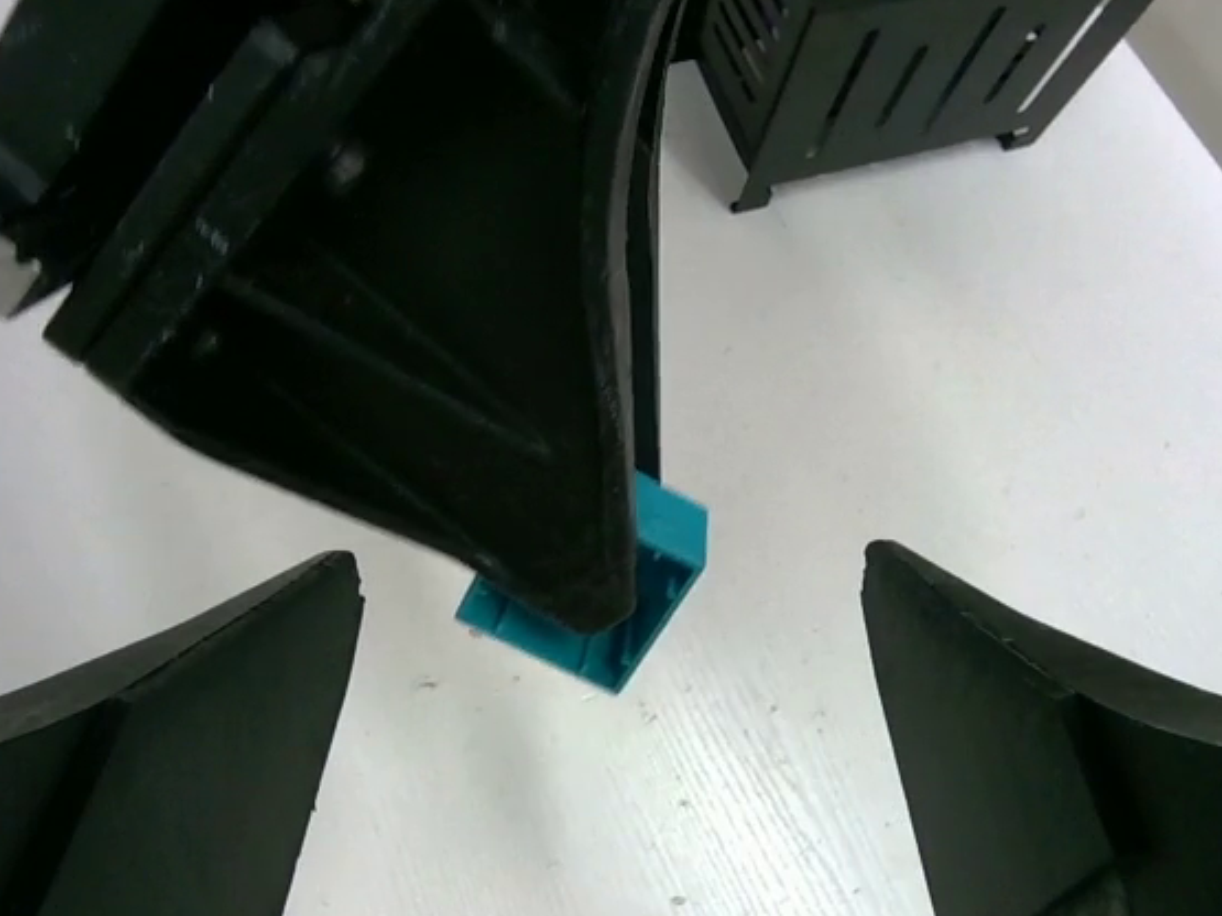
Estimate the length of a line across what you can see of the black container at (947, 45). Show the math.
Real size ~ 19.6 cm
Edges: (701, 64), (1097, 64)
Size in the image = 1097 - 701 = 396 px
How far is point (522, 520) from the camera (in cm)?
12.6
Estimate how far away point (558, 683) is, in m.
0.351
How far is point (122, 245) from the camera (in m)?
0.091
